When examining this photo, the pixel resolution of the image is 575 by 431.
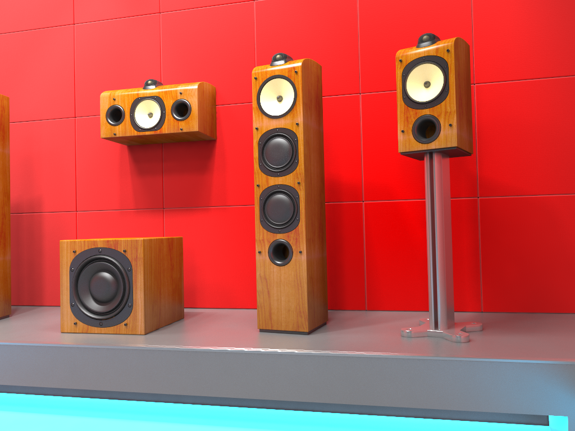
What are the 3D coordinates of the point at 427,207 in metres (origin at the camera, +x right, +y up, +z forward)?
(0.49, 0.03, 1.75)

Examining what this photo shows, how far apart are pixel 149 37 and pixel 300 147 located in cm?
125

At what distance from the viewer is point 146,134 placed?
7.51 feet

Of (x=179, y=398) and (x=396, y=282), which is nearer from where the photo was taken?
(x=179, y=398)

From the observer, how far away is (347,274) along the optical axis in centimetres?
230

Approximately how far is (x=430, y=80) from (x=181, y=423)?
1.43 metres

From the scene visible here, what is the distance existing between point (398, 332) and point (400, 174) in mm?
767

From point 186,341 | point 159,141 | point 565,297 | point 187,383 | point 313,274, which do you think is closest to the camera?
point 187,383

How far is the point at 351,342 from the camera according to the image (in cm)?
167

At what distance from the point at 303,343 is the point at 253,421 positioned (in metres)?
0.30

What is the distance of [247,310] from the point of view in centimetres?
238

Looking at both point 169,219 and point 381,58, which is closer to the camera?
point 381,58

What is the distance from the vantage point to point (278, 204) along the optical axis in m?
1.83

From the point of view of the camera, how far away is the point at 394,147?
7.42 ft

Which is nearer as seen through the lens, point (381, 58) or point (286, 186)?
point (286, 186)

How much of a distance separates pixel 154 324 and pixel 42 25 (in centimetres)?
183

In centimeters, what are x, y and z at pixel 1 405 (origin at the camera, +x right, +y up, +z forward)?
(-107, -71, 186)

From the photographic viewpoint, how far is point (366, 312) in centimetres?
222

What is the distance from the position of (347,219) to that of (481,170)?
0.62m

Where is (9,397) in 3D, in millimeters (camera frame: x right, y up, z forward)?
(-1089, -712, 1952)

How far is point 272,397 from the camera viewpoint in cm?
156

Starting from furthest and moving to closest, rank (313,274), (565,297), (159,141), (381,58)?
(159,141) → (381,58) → (565,297) → (313,274)

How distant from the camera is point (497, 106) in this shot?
85.3 inches
